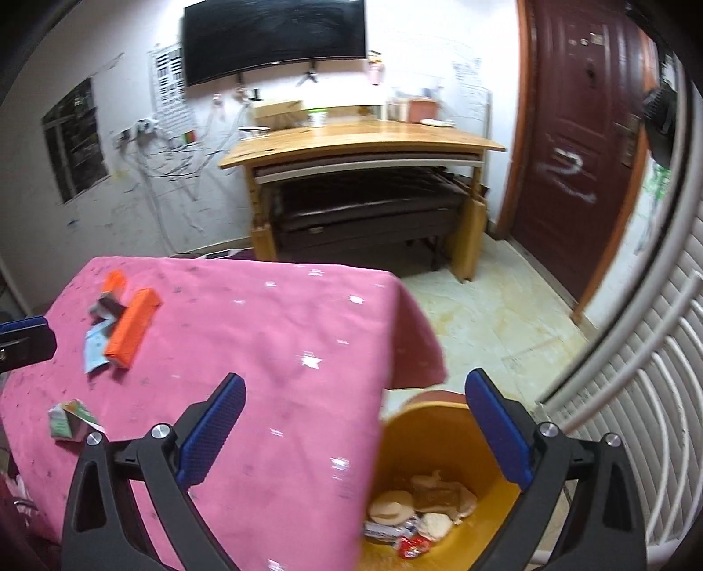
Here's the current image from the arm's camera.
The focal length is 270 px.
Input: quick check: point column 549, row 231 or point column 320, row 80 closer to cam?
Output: Point column 320, row 80.
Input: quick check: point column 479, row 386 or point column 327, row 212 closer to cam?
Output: Point column 479, row 386.
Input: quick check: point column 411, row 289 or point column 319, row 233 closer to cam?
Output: Point column 319, row 233.
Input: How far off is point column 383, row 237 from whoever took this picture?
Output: 114.1cm.
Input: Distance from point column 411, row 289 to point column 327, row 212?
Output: 58.9cm.
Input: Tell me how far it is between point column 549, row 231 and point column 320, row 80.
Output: 155.7cm.
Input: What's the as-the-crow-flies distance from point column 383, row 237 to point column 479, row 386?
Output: 109.3cm.
